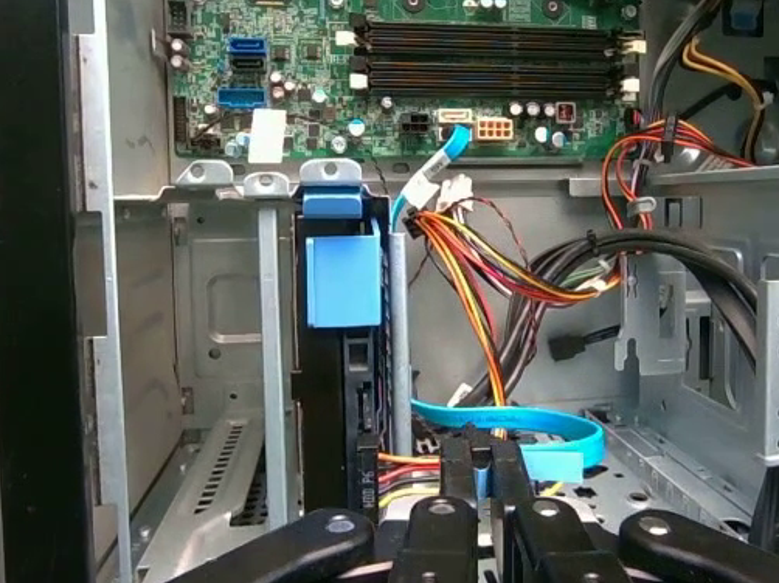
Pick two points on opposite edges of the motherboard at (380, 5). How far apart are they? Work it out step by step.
Actual size ≈ 24.1 cm
Edge pixels: (168, 5), (637, 5)
Size in the image = 637 − 168 = 469 px
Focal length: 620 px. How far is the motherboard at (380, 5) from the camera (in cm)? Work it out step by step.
Distance from the camera = focal length × actual size ÷ size in the image = 620 × 24.1 ÷ 469 = 31.9 cm
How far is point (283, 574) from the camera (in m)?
0.09
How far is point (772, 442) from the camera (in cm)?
19.6
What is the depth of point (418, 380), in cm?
33.7
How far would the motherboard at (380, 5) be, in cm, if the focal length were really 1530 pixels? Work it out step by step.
Distance from the camera = focal length × actual size ÷ size in the image = 1530 × 24.1 ÷ 469 = 78.6 cm
